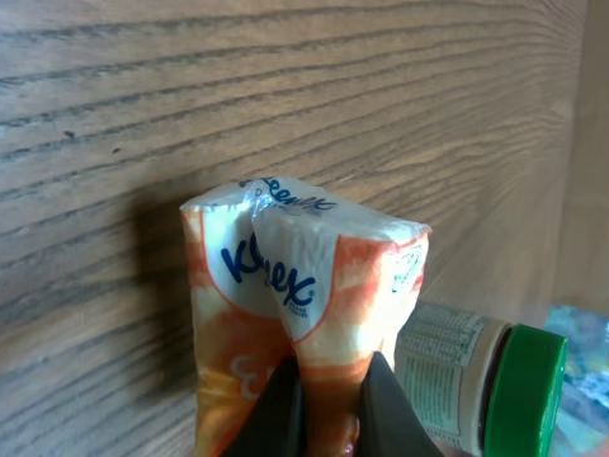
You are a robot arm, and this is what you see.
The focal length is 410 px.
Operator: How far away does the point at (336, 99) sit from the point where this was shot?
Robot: 16 centimetres.
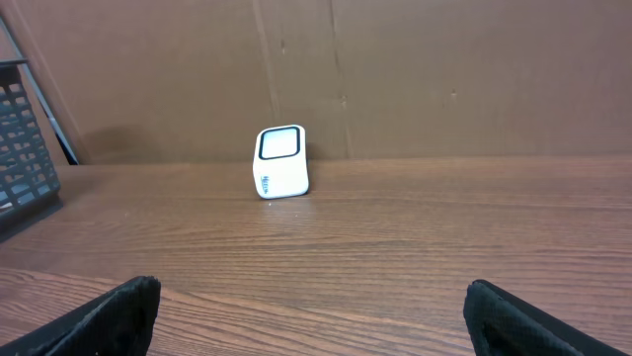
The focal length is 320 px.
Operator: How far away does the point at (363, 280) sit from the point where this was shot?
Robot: 35 centimetres.
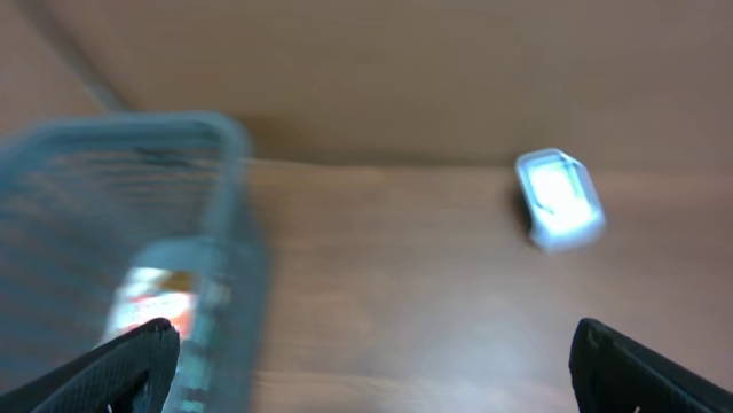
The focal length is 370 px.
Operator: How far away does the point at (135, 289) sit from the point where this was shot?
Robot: 58 centimetres.
